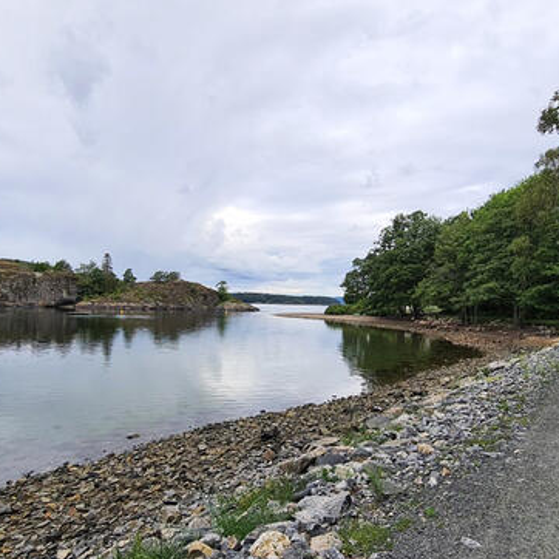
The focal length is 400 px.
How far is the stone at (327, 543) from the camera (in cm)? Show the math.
Endpoints: (309, 547), (340, 539)
True span ≈ 31.8 cm
Span in the image = sqrt((340 - 309)^2 + (547 - 539)^2) = 32 px
Depth = focal length * true span / span in the image = 400 * 31.8 / 32 = 397.5 cm
